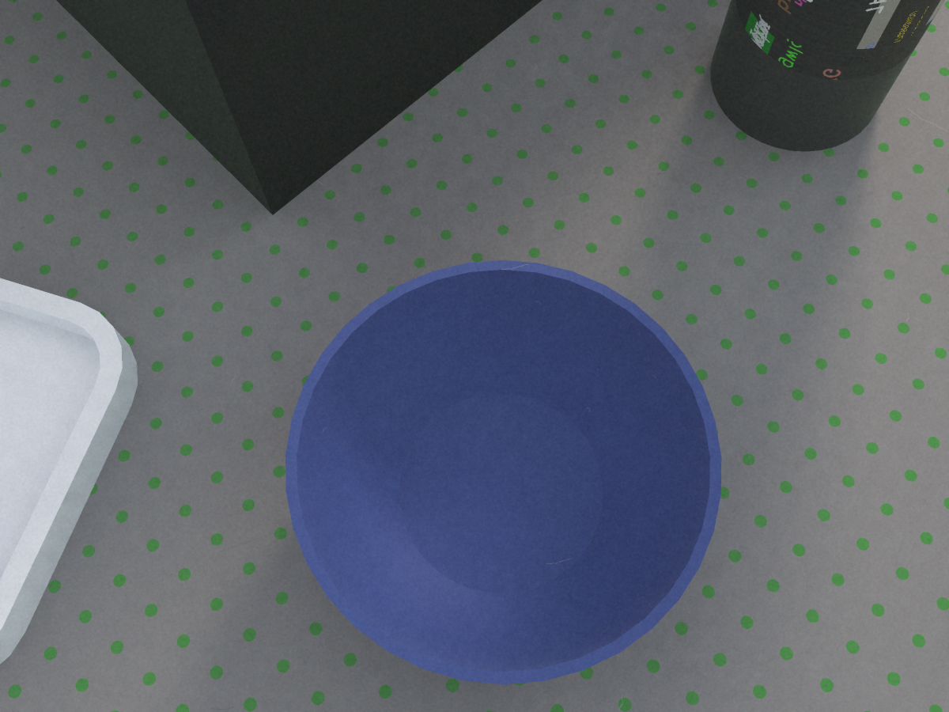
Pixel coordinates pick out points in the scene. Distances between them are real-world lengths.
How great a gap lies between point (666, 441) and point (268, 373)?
12.6 centimetres

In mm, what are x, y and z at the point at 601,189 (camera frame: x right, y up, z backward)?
(43, 56, -343)

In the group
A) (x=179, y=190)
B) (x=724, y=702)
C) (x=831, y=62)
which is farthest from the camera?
(x=179, y=190)

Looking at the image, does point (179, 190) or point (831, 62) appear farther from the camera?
point (179, 190)

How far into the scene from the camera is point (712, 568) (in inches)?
11.68

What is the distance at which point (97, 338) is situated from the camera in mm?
310

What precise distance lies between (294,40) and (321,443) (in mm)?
113

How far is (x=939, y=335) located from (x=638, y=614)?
144 millimetres

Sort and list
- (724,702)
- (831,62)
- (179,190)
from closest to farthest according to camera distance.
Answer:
(724,702)
(831,62)
(179,190)

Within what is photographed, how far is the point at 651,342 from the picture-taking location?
11.08 inches

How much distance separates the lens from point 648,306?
0.327m

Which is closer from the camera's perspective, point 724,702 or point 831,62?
point 724,702

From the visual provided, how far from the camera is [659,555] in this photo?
0.899 feet

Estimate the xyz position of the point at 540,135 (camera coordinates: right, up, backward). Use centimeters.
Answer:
(2.3, 7.6, -35.1)

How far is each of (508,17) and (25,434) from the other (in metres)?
0.216

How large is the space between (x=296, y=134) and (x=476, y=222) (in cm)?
6.5

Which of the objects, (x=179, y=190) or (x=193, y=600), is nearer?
(x=193, y=600)

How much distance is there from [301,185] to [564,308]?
0.106 metres

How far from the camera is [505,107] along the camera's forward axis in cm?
35.6

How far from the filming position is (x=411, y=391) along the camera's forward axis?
0.305 m

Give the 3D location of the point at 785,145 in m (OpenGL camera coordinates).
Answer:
(0.106, 0.072, -0.346)

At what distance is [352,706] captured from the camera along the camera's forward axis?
284mm

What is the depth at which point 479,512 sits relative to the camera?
0.300 metres
